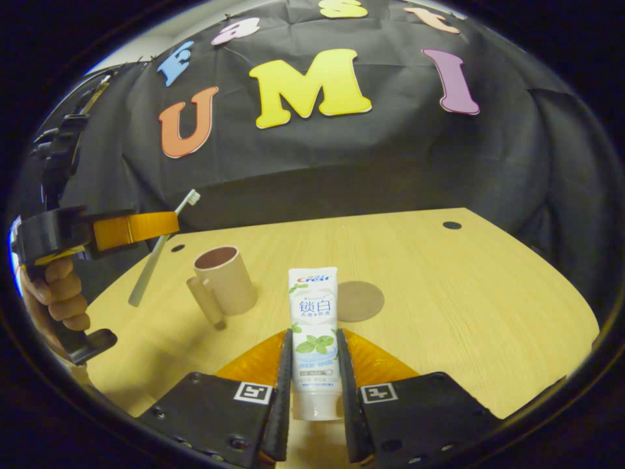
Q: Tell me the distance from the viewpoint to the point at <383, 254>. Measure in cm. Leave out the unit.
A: 41.1
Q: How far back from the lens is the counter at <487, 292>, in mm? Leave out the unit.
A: 233
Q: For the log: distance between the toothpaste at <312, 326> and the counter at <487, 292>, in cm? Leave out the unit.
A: 30.6
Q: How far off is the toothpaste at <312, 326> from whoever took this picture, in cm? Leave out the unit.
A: 11.9
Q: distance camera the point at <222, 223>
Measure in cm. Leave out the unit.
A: 71.5
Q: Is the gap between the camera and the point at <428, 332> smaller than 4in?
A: nope
